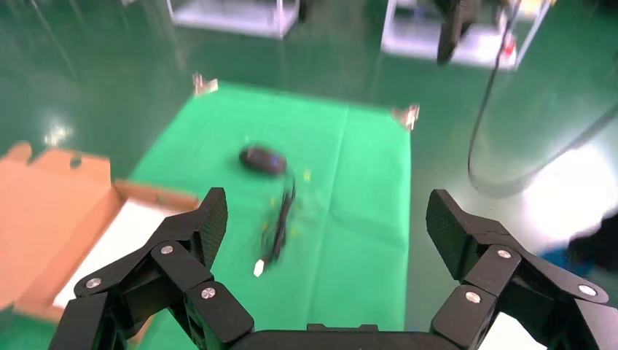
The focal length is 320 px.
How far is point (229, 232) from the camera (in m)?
0.576
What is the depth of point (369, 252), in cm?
56.2
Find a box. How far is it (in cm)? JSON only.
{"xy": [63, 200], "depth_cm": 56.4}
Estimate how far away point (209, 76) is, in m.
2.178
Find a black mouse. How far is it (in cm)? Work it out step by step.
Position in the image: (260, 160)
Edges: (240, 153), (286, 166)
Size in pixels = √((286 − 240)² + (166 − 153)²) = 48 px
Actual size ≈ 10.1 cm
Depth = focal length × actual size ÷ size in pixels = 320 × 10.1 ÷ 48 = 67.3 cm
